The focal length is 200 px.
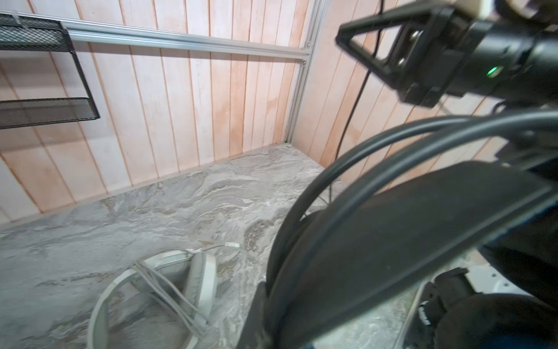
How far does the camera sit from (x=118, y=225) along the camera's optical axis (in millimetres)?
497

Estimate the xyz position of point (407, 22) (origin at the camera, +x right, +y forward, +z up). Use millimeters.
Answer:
(121, 176, 132)

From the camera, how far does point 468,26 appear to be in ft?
0.489

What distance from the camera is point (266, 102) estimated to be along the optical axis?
83.9cm

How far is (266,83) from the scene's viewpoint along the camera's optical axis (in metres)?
0.793

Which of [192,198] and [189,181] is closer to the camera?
[192,198]

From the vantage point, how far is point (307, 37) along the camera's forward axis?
0.789 meters

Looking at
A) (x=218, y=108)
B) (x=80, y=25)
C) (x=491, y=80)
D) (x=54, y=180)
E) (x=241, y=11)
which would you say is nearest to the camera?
(x=491, y=80)

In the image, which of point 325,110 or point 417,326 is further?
point 325,110

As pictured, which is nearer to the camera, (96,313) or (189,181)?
(96,313)

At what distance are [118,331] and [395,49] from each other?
568mm

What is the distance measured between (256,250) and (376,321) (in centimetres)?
31.3

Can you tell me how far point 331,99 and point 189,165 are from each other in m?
0.627

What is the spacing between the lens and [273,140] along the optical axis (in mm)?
985

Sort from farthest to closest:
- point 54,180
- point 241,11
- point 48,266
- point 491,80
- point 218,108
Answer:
point 218,108, point 241,11, point 54,180, point 48,266, point 491,80

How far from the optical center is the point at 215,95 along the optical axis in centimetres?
67.1

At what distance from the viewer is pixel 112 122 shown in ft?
1.689

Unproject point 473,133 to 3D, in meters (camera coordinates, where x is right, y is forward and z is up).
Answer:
(0.060, 0.058, 0.013)

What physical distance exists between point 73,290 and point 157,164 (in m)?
0.367

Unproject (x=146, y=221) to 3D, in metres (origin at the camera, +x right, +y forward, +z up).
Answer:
(-0.337, 0.520, -0.104)

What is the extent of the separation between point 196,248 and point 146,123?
0.370 metres

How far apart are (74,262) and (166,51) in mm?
513

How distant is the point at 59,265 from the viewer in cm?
40.8
